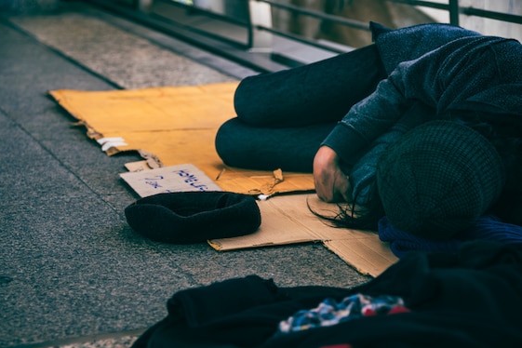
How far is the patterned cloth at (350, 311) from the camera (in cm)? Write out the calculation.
Opposite edges: (279, 322), (403, 299)
Physical size ≈ 23.2 cm
Size in pixels = √((403 − 279)² + (322 − 299)²) = 126 px
Focal length ≈ 810 px
Depth = focal length × physical size / size in pixels = 810 × 23.2 / 126 = 149.1 cm
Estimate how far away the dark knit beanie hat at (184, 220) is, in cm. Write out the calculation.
Opposite edges: (125, 217), (261, 217)
Physical size ≈ 38.6 cm
Size in pixels = 261 − 125 = 136 px
Depth = focal length × physical size / size in pixels = 810 × 38.6 / 136 = 229.9 cm
